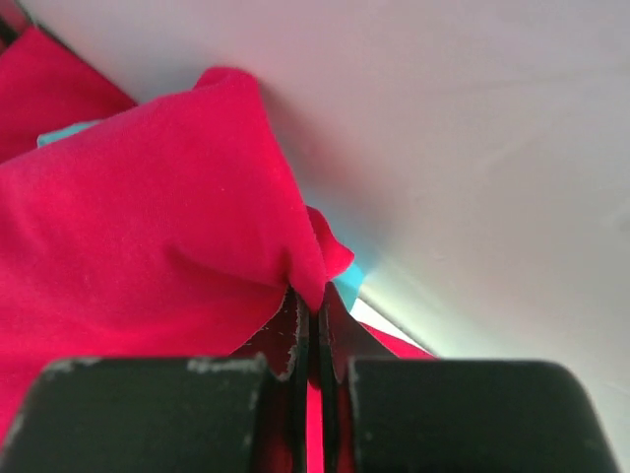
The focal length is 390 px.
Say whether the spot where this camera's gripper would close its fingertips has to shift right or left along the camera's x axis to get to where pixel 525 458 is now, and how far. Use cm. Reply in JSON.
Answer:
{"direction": "right", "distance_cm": 1.7}

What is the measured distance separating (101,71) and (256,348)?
0.705ft

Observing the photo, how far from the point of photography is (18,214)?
0.558 feet

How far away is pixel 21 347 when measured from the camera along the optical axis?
18.3 centimetres

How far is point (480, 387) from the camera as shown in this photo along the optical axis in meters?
0.032

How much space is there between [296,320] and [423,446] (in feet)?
0.248

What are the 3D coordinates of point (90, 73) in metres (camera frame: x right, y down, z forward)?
(-0.136, -0.099, 0.227)

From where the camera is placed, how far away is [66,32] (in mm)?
204

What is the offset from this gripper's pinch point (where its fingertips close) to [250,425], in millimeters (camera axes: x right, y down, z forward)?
(-4, -4, -116)

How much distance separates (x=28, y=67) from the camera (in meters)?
0.217

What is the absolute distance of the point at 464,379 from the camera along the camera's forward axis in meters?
0.033

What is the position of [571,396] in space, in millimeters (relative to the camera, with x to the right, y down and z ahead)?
(21, 13, 32)

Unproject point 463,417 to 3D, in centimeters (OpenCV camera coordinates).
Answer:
(1.2, 1.4, 3.1)

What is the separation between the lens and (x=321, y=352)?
0.083m

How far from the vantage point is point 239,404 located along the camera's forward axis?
3.2 centimetres

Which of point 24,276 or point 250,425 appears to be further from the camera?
point 24,276

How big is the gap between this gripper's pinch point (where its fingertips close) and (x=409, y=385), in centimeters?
11.7

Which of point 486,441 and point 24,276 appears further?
point 24,276

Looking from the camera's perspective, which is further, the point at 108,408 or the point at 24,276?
the point at 24,276

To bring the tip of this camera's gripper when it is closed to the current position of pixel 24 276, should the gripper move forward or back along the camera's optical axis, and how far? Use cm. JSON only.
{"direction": "forward", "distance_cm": 2.6}

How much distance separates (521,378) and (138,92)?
241 millimetres

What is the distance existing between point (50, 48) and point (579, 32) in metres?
0.258

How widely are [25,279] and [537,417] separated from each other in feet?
0.691

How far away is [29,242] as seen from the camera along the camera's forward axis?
17.2cm

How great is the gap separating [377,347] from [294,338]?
0.78 inches
